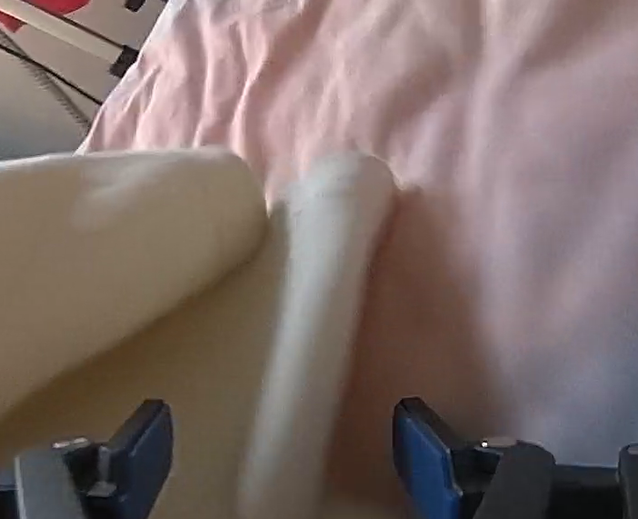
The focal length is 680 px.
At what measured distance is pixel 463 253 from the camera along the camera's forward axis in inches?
7.63

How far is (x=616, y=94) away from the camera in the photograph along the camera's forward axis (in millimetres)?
170

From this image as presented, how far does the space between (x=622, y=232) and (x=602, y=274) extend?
0.011 meters

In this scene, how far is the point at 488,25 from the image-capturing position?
22.0cm

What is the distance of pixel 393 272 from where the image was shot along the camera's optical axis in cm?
21.2

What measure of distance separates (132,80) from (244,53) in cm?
12.5

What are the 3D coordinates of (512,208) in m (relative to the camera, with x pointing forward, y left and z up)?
(0.185, -0.054, 0.014)

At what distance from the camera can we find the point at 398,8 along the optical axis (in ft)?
0.857

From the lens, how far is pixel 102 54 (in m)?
1.000

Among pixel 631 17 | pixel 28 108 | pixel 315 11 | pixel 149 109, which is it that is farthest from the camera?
pixel 28 108

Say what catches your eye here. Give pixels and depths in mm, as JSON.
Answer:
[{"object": "bed", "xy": [585, 54], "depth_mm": 183}]

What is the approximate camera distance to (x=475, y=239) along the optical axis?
192 millimetres

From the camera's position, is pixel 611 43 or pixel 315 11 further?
pixel 315 11

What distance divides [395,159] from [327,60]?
77 millimetres

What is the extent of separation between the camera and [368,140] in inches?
9.88

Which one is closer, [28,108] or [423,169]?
[423,169]

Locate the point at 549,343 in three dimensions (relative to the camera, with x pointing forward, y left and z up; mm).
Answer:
(160, -57, -20)

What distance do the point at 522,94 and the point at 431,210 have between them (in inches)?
1.81
